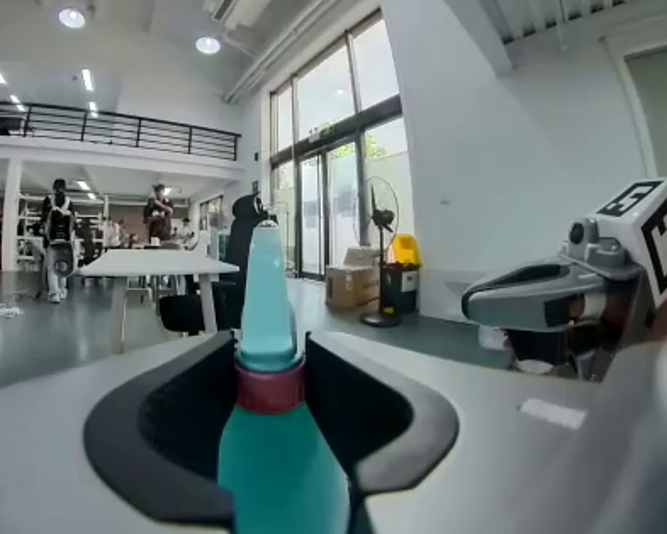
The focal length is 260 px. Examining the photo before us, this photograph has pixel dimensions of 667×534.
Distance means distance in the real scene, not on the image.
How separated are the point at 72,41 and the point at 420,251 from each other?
7938mm

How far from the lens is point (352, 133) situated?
3619 millimetres

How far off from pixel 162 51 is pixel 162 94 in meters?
1.129

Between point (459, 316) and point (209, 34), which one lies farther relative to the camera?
point (209, 34)

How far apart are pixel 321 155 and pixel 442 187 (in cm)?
233.2

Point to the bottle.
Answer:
(282, 497)

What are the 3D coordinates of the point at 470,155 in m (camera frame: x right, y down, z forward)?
(1.419, -1.040, 2.367)

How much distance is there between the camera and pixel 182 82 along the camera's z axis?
4.308 metres

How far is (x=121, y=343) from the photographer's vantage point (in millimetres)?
739

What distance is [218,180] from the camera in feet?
18.611

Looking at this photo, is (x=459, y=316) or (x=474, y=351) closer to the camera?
(x=474, y=351)

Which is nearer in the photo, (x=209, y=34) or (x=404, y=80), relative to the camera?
(x=404, y=80)

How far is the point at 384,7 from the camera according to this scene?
249.2 cm

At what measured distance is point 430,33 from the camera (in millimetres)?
2235

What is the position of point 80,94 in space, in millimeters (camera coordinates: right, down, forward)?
(-6599, -4460, 3641)

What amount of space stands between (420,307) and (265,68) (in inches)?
206.60

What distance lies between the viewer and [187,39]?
3.754 meters

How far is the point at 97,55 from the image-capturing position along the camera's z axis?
108.85 inches
